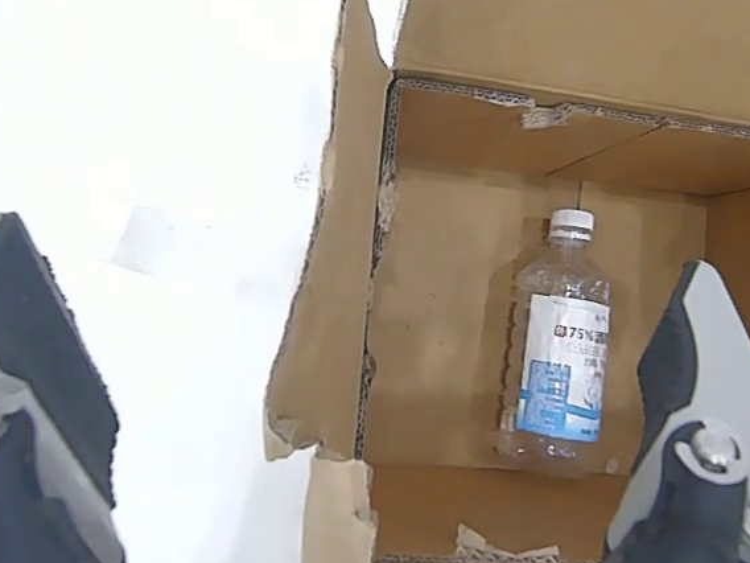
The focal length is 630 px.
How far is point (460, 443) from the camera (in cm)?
45.6
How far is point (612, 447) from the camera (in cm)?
47.4
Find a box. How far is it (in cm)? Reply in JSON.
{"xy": [703, 48], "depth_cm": 30.1}
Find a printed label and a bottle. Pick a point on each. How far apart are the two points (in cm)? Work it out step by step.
Printed label: pixel (561, 391), depth ~ 40.9 cm
Bottle: pixel (561, 300), depth ~ 42.0 cm
Offset across the image ~ 5.8 cm
Depth offset = 42.0 - 40.9 = 1.1 cm
Total distance = sqrt(offset across the image**2 + depth offset**2) = sqrt(5.8**2 + 1.1**2) = 5.9 cm
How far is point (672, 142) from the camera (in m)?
0.366
